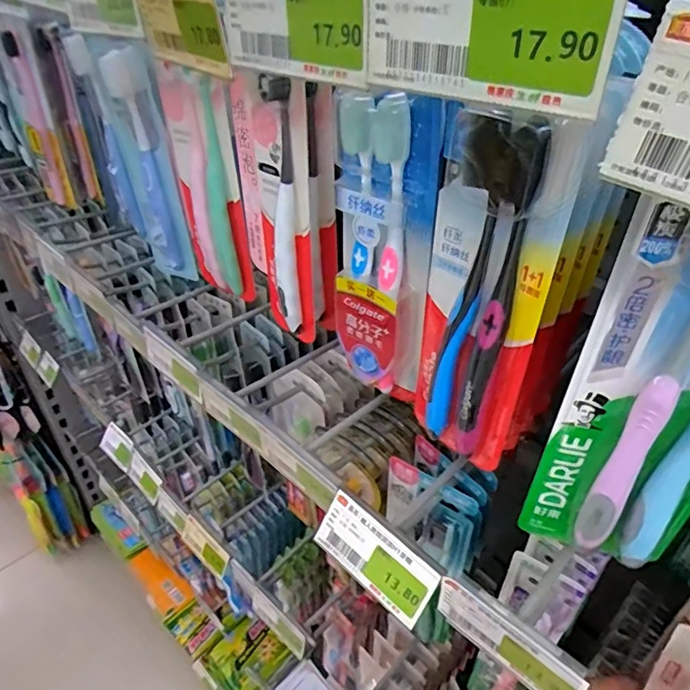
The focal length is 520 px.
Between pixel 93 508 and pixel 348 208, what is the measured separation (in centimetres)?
136.5

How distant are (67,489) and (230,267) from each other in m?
1.207

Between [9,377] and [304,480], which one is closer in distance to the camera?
[304,480]

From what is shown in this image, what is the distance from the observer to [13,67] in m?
0.568

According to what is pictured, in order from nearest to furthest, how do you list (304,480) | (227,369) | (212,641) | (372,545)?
1. (372,545)
2. (304,480)
3. (227,369)
4. (212,641)

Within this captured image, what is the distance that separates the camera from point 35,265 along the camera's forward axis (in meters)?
0.847

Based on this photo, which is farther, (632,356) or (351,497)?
(351,497)

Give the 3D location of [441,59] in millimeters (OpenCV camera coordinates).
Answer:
(30, -89, 162)

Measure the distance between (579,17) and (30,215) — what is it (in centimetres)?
75.6

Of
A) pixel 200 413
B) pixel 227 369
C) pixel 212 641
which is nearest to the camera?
pixel 227 369

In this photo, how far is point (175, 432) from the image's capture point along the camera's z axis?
818 mm

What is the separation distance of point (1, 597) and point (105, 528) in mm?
349

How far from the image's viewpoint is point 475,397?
10.47 inches

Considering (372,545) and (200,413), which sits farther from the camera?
(200,413)

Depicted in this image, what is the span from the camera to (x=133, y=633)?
1226mm

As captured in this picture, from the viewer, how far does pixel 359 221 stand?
277mm

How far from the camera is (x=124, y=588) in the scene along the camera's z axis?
4.344ft

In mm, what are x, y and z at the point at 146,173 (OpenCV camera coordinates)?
(-167, -144, 435)

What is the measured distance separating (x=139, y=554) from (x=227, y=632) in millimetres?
335

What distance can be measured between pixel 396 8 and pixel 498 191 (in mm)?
77

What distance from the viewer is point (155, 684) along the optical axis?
1.120m

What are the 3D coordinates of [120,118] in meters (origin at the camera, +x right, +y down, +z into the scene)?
(-0.183, -0.185, 0.424)

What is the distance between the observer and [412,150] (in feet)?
0.829
